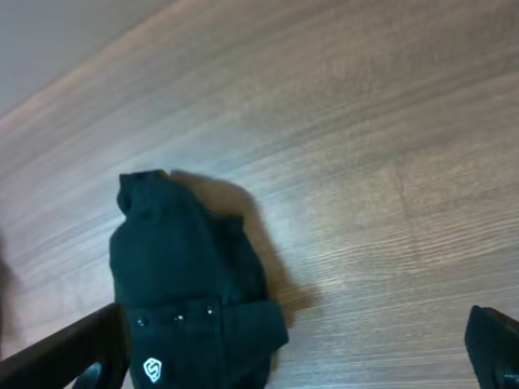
How far forward of the tool tip is the fabric at pixel (x=204, y=318), along the tool axis, in millimeters? I'd say 174 millimetres.
How far do the fingertips need to slide left or right to match up with the fabric at pixel (x=204, y=318), in millimeters? It comes to 95 millimetres to the left.
